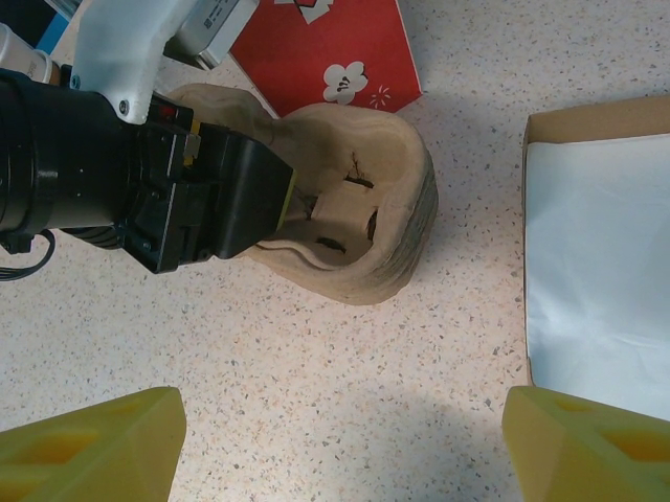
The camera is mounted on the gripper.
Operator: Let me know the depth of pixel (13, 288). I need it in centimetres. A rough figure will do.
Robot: 46
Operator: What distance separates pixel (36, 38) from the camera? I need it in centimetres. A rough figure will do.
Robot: 67
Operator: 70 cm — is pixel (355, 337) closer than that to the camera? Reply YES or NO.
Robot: YES
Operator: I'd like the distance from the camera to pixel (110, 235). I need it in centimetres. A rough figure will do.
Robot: 37
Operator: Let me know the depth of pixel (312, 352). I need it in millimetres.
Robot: 303
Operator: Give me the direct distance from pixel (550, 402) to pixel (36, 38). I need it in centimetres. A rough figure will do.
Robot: 89
